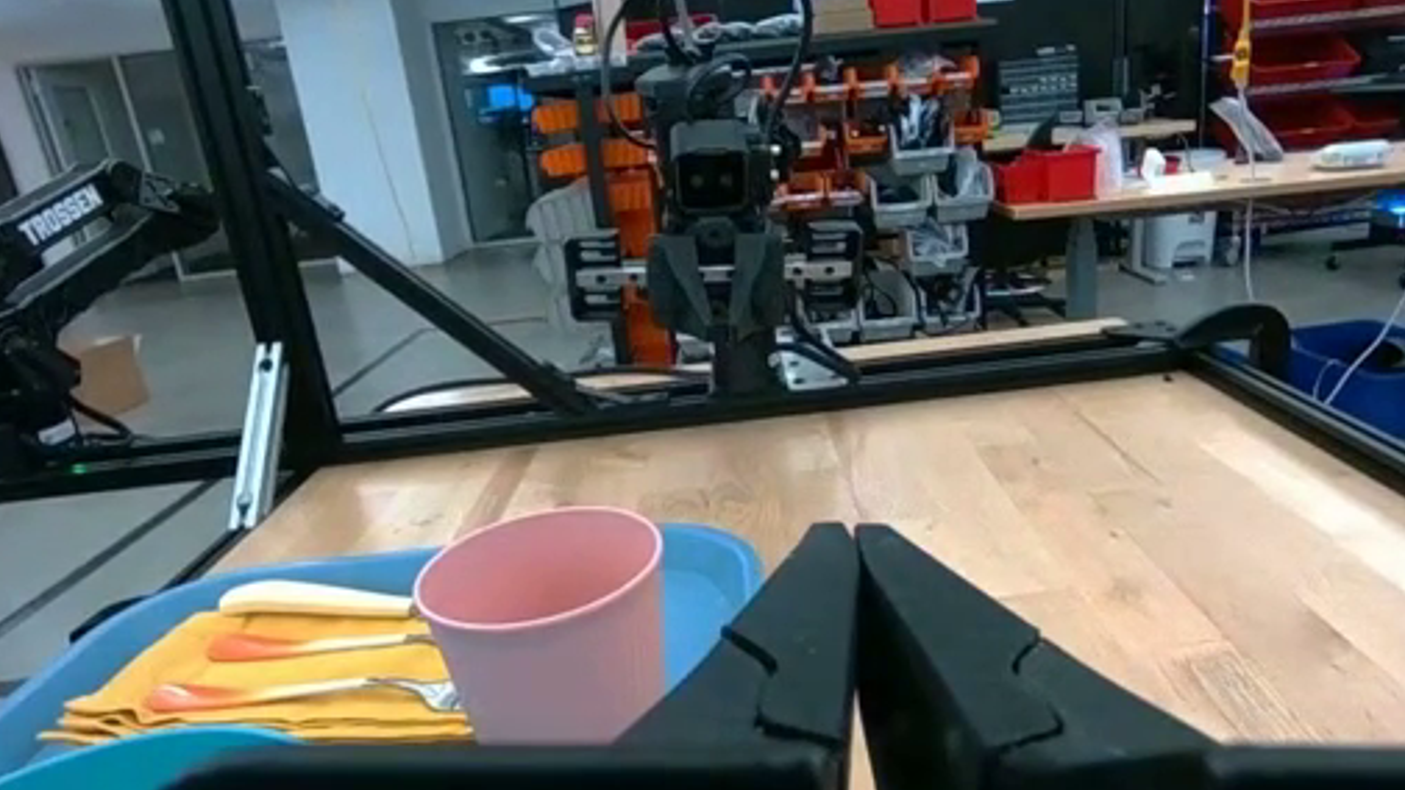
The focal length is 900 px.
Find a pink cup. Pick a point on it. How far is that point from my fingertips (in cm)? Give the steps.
Where the fingertips would meet: at (845, 558), depth: about 10.9 cm
Pink cup: at (541, 591), depth: about 31.8 cm
Forward = object depth - fingertip depth = 31.8 - 10.9 = 20.9 cm
Right of the fingertips: about -8.7 cm
Down from the fingertips: about 4.7 cm
Straight-line distance = sqrt(forward^2 + right^2 + down^2) = sqrt(20.9^2 + (-8.7)^2 + 4.7^2) = 23.1 cm
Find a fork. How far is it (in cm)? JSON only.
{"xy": [176, 696], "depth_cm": 38.7}
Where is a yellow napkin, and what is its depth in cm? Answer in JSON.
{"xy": [374, 716], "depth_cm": 37.3}
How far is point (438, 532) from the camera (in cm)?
56.6
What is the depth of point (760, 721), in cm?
6.0
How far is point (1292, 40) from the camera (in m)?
3.53
